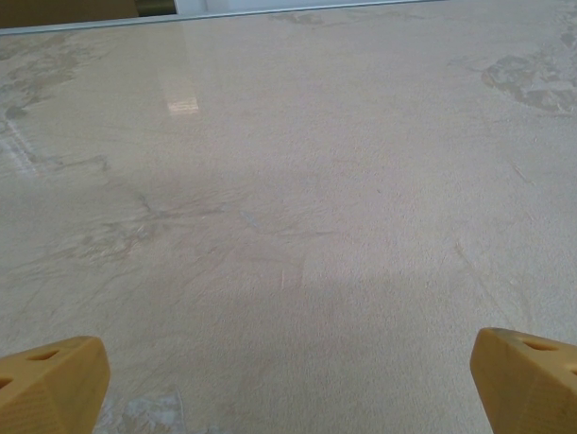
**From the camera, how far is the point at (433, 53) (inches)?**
around 12.3 inches

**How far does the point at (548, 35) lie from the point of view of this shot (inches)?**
around 12.9 inches

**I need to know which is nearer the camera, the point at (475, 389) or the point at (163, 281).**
the point at (475, 389)

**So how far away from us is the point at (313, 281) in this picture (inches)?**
around 7.1 inches

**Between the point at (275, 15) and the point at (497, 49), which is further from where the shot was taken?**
the point at (275, 15)

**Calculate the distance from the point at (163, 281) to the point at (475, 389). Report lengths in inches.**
around 5.8 inches

